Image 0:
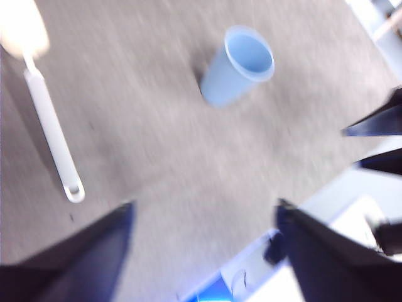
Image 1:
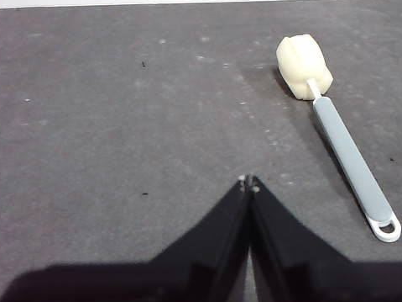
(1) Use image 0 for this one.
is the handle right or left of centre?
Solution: left
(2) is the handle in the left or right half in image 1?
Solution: right
